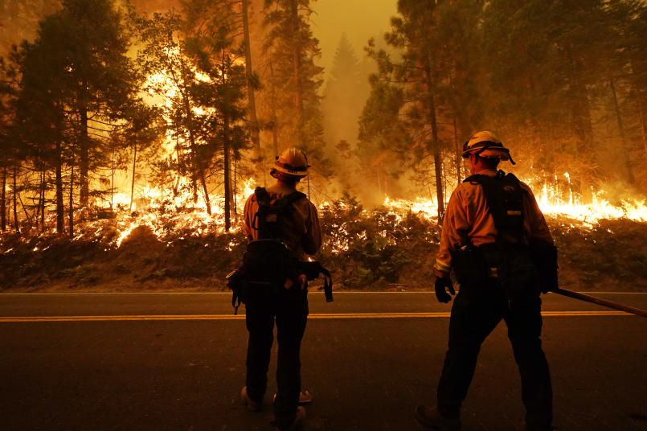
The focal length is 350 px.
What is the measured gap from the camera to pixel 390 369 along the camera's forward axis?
13.7 feet

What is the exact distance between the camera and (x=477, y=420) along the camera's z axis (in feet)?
10.2

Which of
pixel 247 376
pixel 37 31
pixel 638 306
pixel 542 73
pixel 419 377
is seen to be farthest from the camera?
pixel 542 73

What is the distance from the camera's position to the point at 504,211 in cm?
268

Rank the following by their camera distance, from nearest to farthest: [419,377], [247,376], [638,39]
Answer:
[247,376]
[419,377]
[638,39]

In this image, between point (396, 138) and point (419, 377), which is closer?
point (419, 377)

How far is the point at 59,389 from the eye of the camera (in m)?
3.76

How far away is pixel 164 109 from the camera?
15261mm

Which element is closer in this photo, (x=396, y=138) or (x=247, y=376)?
(x=247, y=376)

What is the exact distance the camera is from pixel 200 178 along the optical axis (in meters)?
16.6

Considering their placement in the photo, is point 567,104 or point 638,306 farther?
point 567,104

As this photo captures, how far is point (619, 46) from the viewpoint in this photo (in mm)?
21271

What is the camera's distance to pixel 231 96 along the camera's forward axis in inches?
550

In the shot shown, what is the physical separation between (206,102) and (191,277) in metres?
6.89

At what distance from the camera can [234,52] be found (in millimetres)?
14327

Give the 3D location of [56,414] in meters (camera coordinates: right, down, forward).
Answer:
(-2.46, 1.83, 3.28)

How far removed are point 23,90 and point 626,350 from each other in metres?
19.3

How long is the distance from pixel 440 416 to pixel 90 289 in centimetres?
1115

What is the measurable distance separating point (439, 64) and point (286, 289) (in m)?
14.3

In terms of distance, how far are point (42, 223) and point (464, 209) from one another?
18.8 meters

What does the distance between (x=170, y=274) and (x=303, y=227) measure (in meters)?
10.2

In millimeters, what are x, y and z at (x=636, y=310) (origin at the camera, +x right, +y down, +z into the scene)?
(2720, 825, 2998)

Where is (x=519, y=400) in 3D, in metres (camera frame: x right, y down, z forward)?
(1.93, 1.81, 3.44)
